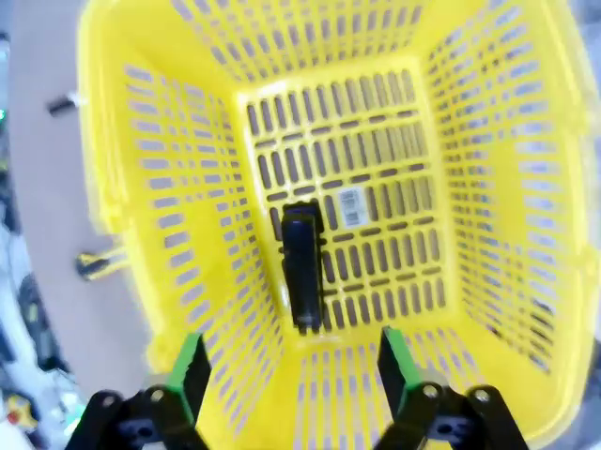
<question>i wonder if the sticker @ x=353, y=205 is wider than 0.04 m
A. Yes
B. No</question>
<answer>B</answer>
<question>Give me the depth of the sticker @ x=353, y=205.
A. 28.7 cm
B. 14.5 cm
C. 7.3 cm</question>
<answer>A</answer>
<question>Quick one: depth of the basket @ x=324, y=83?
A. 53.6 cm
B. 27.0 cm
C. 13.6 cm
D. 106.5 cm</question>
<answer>B</answer>
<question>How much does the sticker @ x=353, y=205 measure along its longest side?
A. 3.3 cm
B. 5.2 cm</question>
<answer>A</answer>
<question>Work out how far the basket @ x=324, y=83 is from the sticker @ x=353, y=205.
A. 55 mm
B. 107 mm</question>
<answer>B</answer>
